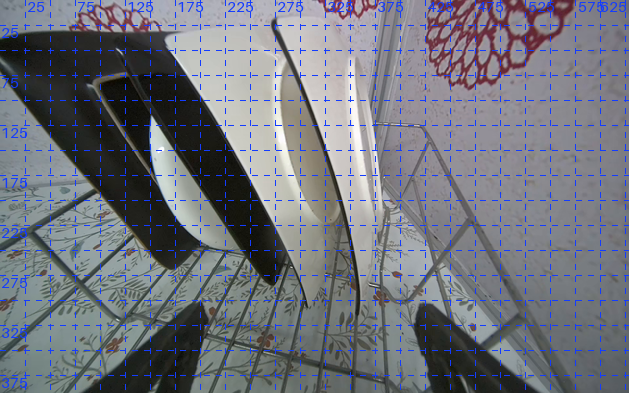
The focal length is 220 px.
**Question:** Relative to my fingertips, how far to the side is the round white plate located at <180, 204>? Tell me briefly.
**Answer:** Should be 112 millimetres to the left.

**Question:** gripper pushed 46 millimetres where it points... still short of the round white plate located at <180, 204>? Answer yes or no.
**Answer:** yes

